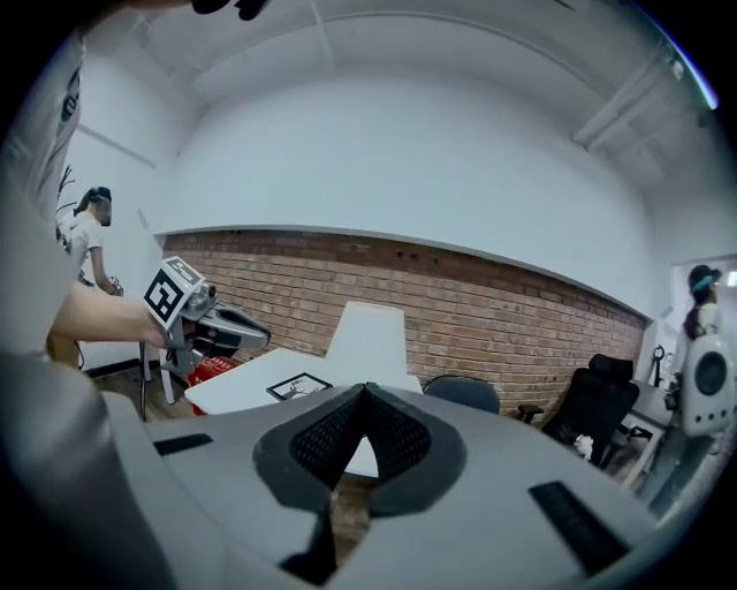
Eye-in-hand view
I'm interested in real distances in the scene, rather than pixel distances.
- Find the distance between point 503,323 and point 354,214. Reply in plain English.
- They're about 2.03m apart.
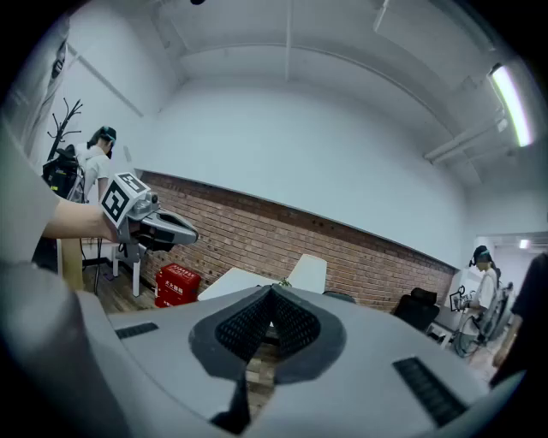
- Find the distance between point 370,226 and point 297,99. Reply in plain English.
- They're about 2.89m apart.
